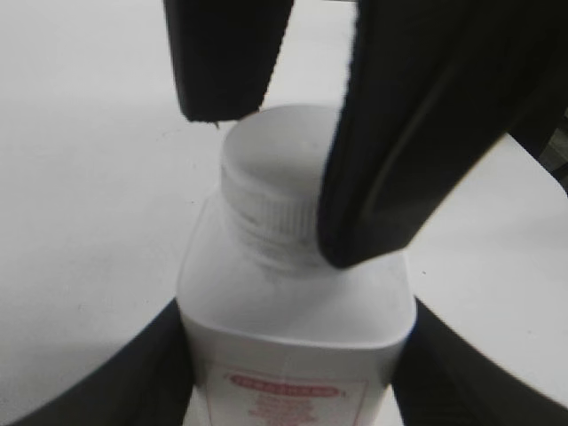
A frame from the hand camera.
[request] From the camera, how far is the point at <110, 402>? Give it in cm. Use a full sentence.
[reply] The range from the camera to the point at <110, 402> is 7 cm.
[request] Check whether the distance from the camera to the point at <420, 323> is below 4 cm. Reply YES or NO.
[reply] NO.
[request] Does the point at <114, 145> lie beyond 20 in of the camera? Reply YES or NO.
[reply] NO.
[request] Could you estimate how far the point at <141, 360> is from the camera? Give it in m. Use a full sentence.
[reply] The z-distance from the camera to the point at <141, 360> is 0.09 m.
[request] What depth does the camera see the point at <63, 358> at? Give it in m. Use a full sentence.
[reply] The distance from the camera to the point at <63, 358> is 0.19 m.
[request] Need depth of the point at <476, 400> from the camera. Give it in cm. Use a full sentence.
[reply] The camera sees the point at <476, 400> at a depth of 7 cm.
